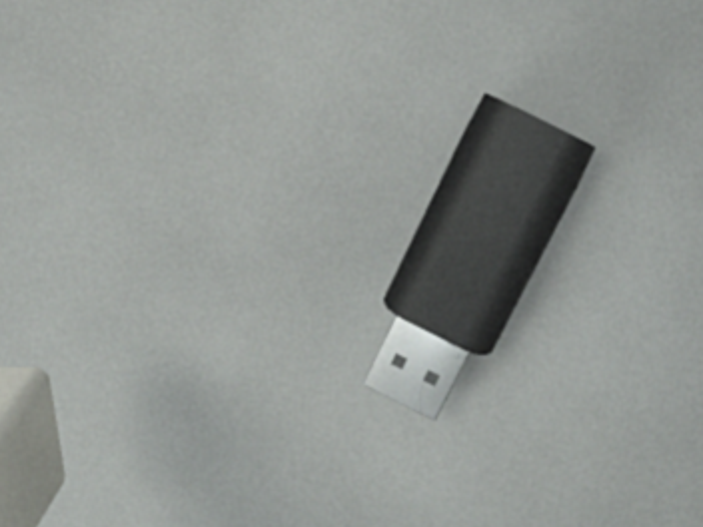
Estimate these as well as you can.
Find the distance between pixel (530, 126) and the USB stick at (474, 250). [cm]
About 1.8 cm.
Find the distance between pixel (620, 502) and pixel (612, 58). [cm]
About 6.6 cm.
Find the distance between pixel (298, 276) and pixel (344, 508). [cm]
About 3.7 cm.
